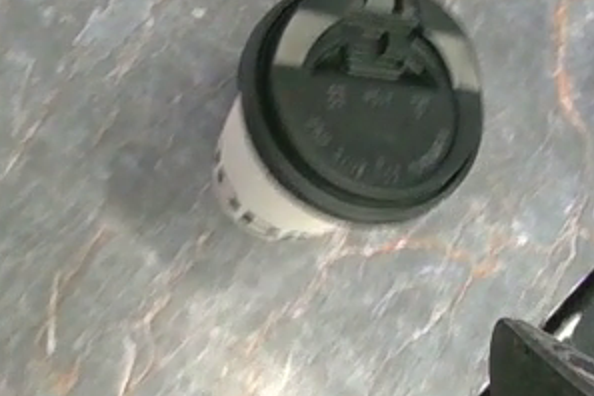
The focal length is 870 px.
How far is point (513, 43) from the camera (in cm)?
45.8
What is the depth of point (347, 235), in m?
0.410
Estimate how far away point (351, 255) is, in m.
0.409
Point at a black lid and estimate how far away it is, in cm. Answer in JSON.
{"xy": [361, 81], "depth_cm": 29.4}
